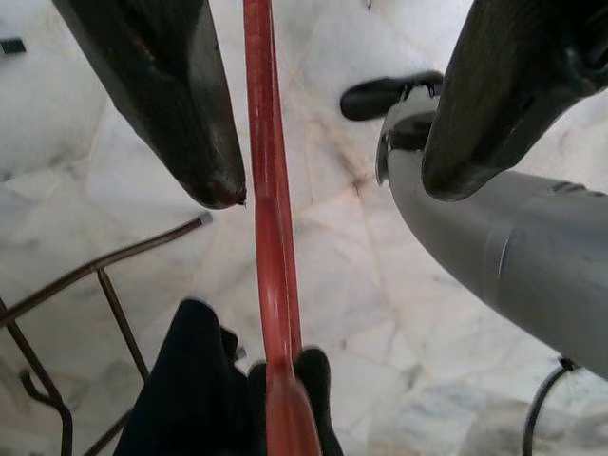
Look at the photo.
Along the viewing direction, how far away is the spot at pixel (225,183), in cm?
Estimated at 8.6 cm.

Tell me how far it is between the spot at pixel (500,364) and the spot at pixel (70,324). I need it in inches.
44.2 in

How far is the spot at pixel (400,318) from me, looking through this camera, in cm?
Depth: 93.7 cm.

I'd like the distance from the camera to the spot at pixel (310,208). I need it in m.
Maybe 0.778 m.

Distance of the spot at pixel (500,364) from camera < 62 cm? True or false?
False.

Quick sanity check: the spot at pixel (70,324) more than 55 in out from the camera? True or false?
False.

